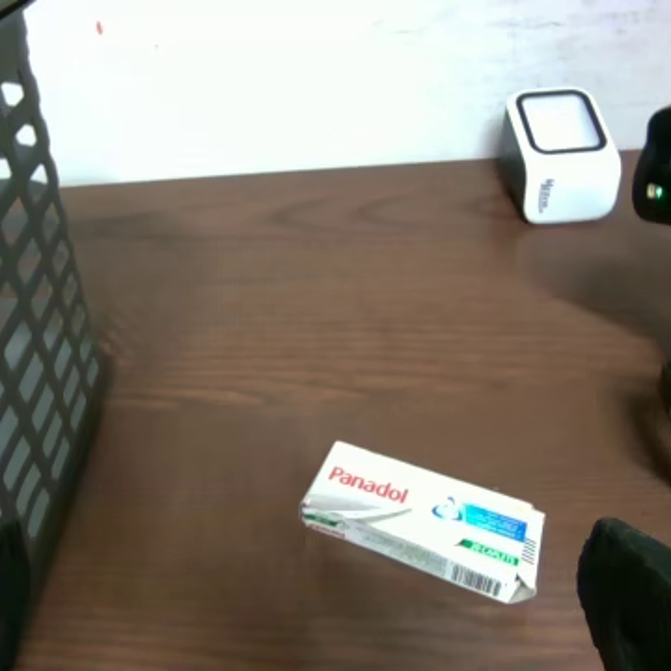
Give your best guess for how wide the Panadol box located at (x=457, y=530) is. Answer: 2.1 inches
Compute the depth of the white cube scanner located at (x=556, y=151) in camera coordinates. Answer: 21.3 inches
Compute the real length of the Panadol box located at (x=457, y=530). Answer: 5.0 inches
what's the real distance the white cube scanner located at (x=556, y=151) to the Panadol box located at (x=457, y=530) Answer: 14.7 inches
